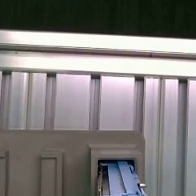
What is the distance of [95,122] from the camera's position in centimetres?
28.5

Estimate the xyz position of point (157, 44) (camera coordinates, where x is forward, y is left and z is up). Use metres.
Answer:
(0.287, -0.054, 0.049)

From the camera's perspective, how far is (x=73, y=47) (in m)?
0.28

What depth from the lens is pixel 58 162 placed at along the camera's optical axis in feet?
0.87

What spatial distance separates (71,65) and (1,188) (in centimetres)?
12.0

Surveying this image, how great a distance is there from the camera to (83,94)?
0.931ft

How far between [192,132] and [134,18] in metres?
0.88

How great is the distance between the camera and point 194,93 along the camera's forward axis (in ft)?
0.94

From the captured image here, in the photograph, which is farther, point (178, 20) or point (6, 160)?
point (178, 20)

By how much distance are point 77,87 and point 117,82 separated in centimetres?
3.7

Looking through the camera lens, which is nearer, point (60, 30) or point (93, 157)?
point (93, 157)

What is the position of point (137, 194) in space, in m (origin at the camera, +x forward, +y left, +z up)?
(0.164, -0.021, -0.050)

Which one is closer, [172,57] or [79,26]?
[172,57]

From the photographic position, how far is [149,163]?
285mm

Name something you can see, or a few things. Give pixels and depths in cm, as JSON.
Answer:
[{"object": "holder", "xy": [10, 142], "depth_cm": 27.1}]

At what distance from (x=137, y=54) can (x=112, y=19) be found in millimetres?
852

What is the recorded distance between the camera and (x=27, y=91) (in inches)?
11.13

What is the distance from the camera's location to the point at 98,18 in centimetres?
110.6
